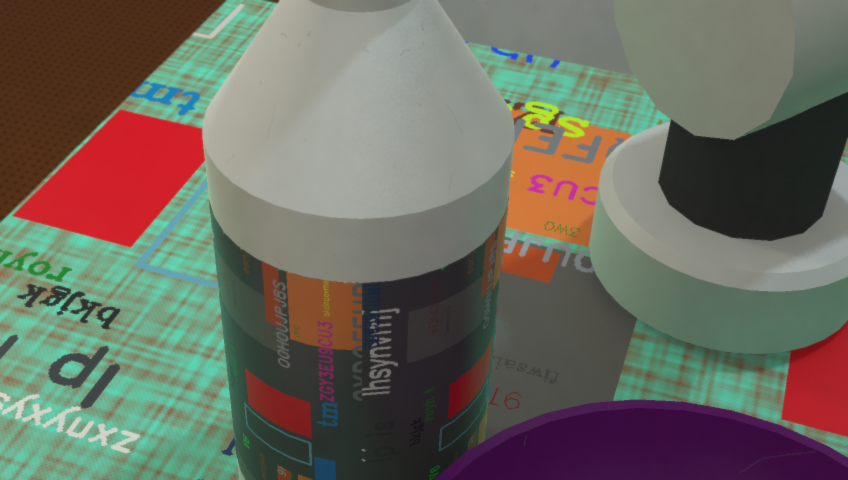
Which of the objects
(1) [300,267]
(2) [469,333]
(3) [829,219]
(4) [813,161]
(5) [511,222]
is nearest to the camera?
(1) [300,267]

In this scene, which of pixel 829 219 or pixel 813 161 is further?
pixel 829 219

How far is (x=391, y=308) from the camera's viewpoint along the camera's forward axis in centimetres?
24.9

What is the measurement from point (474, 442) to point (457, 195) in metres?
0.090

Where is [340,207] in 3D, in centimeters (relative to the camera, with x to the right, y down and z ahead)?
(-1.7, -0.7, 23.2)

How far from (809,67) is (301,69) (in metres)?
0.145

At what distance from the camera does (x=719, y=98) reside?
1.071 ft

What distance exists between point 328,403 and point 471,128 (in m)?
0.074

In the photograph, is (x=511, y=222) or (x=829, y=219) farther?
(x=511, y=222)

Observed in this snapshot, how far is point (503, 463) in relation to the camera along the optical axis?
11.51 inches

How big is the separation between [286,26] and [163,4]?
5.760ft

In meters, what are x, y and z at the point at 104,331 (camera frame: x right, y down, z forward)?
(-0.104, 0.030, 0.375)

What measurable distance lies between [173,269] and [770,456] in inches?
8.19

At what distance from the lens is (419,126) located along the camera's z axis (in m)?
0.233

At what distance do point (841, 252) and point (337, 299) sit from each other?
190mm

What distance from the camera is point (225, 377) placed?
362 millimetres

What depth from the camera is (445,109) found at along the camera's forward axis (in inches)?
9.30

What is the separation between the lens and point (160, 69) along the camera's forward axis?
0.499m

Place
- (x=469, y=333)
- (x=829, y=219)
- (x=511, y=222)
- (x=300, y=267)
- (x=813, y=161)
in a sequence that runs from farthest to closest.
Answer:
(x=511, y=222), (x=829, y=219), (x=813, y=161), (x=469, y=333), (x=300, y=267)

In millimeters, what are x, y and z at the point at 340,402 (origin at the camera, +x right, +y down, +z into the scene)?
(-19, 37, 267)

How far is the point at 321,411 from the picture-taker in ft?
0.885

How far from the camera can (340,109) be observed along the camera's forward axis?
22.9 centimetres
